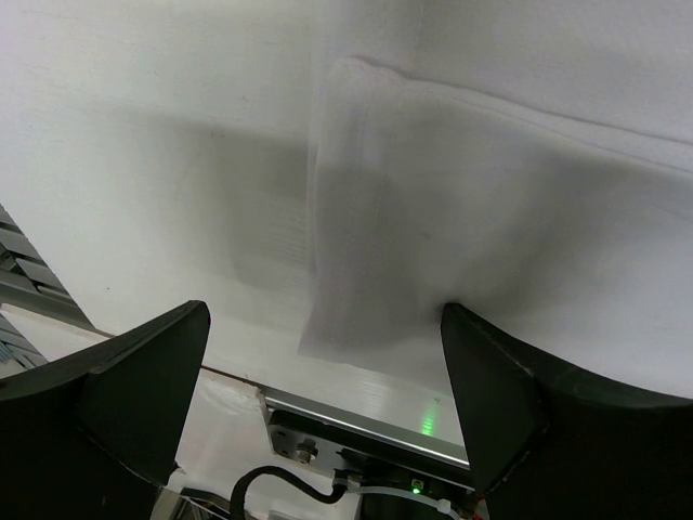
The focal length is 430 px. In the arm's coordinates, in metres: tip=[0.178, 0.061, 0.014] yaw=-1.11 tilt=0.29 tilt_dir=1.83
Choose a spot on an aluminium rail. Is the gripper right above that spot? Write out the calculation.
Aluminium rail: at (369, 426)
Spot straight below the gripper: (333, 285)
Offset right in the picture ≈ 0.019 m
Offset up in the picture ≈ -0.127 m
Picture right, in the arm's axes = (cos(yaw), sin(yaw)) = (cos(-1.11), sin(-1.11)) = (0.445, -0.896)
Picture up, in the arm's axes = (-sin(yaw), cos(yaw)) = (0.896, 0.445)
Move = offset right × picture right + offset up × picture up = 0.019 × (0.445, -0.896) + (-0.127) × (0.896, 0.445) = (-0.105, -0.074) m
Goal = tip + move = (0.178, 0.061) + (-0.105, -0.074) = (0.073, -0.013) m
Length of the move = √((-0.105)² + (-0.074)²) = 0.128 m
Lined up (within 0.02 m)? 0.128 ≥ 0.02, so no
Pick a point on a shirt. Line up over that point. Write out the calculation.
Shirt: at (368, 260)
Spot straight below the gripper: (333, 285)
Offset right in the picture ≈ 0.012 m
Offset up in the picture ≈ 0.017 m
Picture right, in the arm's axes = (cos(yaw), sin(yaw)) = (cos(-1.11), sin(-1.11)) = (0.445, -0.896)
Picture up, in the arm's axes = (-sin(yaw), cos(yaw)) = (0.896, 0.445)
Move = offset right × picture right + offset up × picture up = 0.012 × (0.445, -0.896) + 0.017 × (0.896, 0.445) = (0.021, -0.003) m
Goal = tip + move = (0.178, 0.061) + (0.021, -0.003) = (0.199, 0.058) m
Length of the move = √(0.021² + (-0.003)²) = 0.021 m
Lined up before moving (within 0.02 m)? 0.021 ≥ 0.02, so no
